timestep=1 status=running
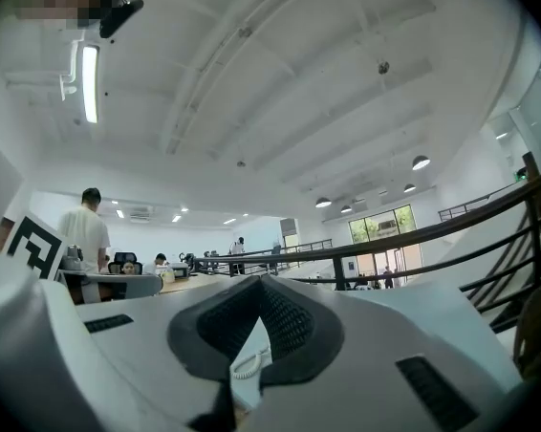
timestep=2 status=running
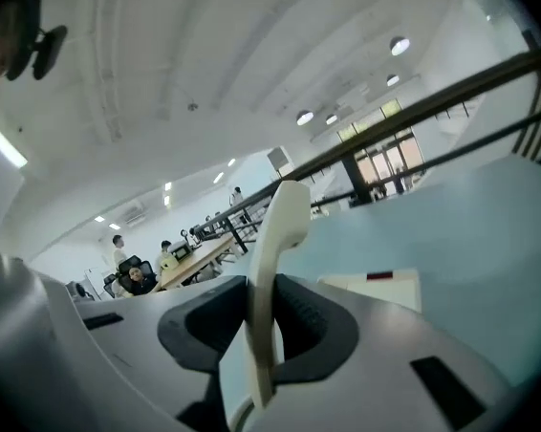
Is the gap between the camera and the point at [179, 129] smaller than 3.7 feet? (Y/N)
N.
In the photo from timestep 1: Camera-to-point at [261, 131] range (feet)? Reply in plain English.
It's roughly 11 feet from the lens.
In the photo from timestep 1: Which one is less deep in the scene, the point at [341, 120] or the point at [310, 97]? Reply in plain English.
That's the point at [310, 97].
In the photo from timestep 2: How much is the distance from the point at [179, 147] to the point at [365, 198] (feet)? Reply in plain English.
Best guess: 12 feet.
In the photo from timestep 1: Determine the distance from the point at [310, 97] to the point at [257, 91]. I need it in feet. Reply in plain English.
It comes to 4 feet.
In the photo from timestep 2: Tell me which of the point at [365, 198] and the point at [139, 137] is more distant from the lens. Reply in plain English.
The point at [139, 137], by depth.
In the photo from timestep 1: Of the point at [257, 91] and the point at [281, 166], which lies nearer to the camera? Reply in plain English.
The point at [257, 91] is the nearer one.
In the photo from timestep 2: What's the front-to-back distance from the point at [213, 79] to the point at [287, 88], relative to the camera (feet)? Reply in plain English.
Depth difference is 5 feet.
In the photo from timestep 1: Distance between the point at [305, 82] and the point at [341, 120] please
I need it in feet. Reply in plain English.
It comes to 5 feet.
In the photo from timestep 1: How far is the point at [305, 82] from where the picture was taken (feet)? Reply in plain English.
Approximately 6 feet.
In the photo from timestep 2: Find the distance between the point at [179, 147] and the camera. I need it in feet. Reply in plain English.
Depth: 9 feet.
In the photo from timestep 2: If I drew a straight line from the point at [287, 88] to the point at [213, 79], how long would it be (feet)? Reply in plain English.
Just about 9 feet.
